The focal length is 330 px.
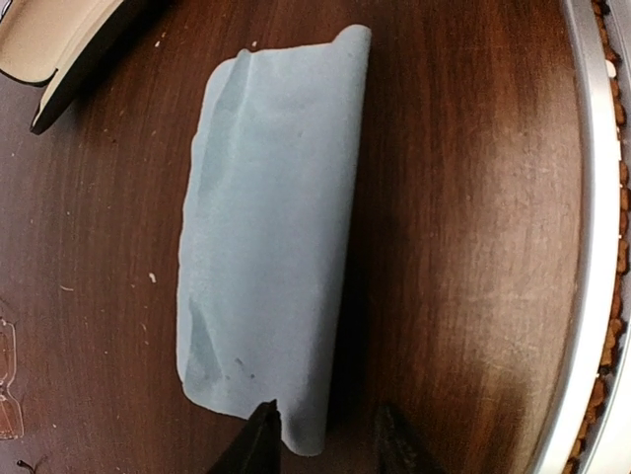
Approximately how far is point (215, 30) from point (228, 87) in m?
0.038

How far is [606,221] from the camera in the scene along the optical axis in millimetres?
74

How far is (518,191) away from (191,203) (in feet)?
0.374

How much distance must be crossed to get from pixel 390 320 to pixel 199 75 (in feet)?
0.412

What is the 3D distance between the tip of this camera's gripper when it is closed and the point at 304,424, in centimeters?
0.8

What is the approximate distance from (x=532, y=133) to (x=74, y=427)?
29.6cm

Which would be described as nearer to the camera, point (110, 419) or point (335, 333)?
point (335, 333)

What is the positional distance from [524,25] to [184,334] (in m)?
0.168

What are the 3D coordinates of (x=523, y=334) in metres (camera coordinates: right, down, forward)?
(0.057, 0.025, 0.082)

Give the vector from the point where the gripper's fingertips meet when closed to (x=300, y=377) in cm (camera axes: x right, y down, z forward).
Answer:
(-0.8, -1.3, 0.3)

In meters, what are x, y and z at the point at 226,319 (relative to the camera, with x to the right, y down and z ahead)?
(-0.035, 0.026, 0.113)

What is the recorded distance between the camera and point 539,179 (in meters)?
0.081

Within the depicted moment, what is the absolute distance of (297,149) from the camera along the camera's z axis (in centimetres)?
10.6

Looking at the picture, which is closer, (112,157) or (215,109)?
(215,109)

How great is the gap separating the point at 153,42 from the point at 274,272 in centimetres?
14.5

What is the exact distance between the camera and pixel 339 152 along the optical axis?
98mm

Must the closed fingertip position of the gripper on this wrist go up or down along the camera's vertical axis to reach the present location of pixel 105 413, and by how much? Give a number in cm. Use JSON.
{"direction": "down", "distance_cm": 4.2}

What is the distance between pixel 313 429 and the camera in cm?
9.3

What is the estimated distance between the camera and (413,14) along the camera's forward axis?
95mm

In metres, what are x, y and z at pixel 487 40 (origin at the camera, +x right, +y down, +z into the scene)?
(0.054, -0.068, 0.086)

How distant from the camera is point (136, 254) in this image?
0.134 metres

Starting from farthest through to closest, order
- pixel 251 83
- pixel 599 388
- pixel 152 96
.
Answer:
pixel 152 96
pixel 251 83
pixel 599 388

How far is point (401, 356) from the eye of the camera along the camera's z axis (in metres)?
0.094

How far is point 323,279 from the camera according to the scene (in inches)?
3.83

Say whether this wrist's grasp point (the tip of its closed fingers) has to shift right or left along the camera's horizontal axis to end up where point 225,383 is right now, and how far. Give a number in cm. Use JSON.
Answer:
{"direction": "left", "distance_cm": 3.8}

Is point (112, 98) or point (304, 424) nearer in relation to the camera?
point (304, 424)

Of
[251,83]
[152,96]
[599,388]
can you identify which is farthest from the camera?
[152,96]
